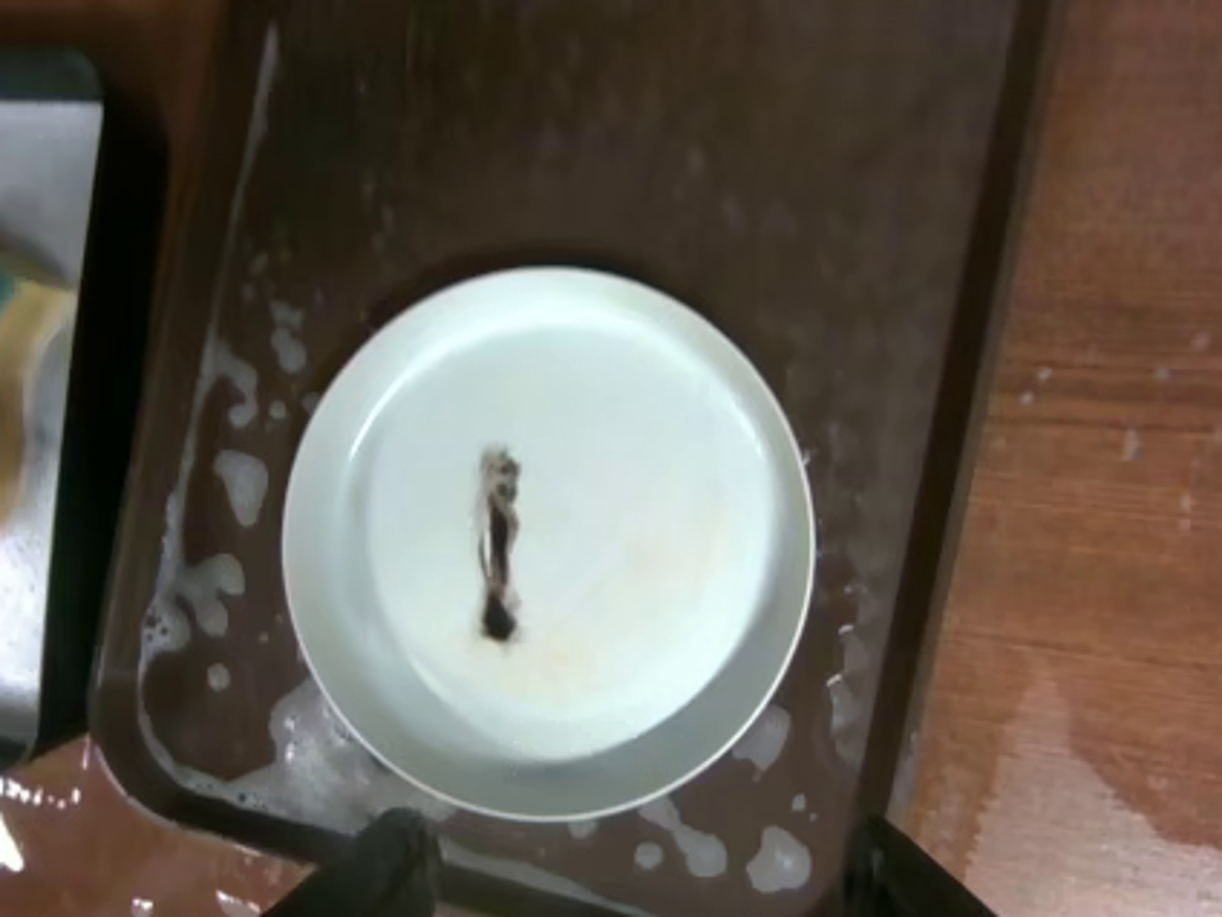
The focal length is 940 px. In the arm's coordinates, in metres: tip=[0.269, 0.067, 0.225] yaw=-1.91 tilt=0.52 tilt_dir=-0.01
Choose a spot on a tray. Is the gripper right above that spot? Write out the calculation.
Tray: pixel (756, 154)
Where the gripper would land: (753, 656)
Offset right in the image: about 0.001 m
Offset up in the image: about 0.177 m
Image right, in the arm's axes = (cos(yaw), sin(yaw)) = (cos(-1.91), sin(-1.91)) = (-0.333, -0.943)
Image up, in the arm's axes = (-sin(yaw), cos(yaw)) = (0.943, -0.333)
Move = offset right * image right + offset up * image up = 0.001 * (-0.333, -0.943) + 0.177 * (0.943, -0.333) = (0.167, -0.060) m
New position = tip + move = (0.269, 0.067) + (0.167, -0.060) = (0.436, 0.007) m
Length of the move = sqrt(0.167^2 + (-0.060)^2) = 0.177 m
Lined up (within 0.02 m)? 0.177 >= 0.02, so no
